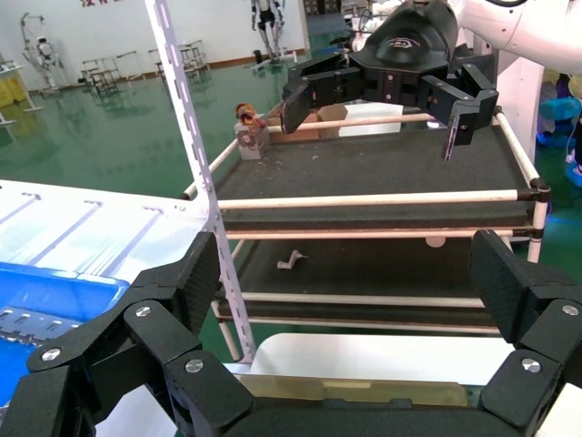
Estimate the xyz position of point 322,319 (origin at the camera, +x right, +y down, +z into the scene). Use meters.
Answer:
(0.112, 0.353, 1.380)

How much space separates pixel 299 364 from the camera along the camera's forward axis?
2.344 feet

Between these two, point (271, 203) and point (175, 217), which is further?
point (271, 203)

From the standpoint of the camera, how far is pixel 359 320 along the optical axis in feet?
4.477

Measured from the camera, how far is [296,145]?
1.651 metres

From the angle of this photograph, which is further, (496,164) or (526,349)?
(496,164)

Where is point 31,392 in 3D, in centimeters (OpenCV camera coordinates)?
(-5.3, 3.5, 8.3)

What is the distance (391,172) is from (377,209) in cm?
22.5

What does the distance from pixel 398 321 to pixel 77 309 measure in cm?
110.9

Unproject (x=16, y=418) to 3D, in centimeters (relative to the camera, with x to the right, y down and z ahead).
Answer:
(-5.2, 3.8, 7.8)

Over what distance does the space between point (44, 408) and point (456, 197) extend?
114.9 centimetres

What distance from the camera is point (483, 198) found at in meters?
1.089

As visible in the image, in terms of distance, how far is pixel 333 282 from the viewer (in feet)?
4.810

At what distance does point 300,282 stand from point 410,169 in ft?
1.880

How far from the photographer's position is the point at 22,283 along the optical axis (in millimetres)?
464

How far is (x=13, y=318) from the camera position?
47.7 cm

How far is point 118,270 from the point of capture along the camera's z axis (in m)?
0.586

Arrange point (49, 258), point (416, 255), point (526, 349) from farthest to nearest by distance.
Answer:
point (416, 255) > point (49, 258) > point (526, 349)

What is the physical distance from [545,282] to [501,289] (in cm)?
1.5

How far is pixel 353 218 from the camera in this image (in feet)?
3.909

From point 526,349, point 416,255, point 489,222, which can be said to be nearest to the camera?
point 526,349

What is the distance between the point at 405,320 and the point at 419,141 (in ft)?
2.339

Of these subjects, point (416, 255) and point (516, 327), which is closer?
point (516, 327)
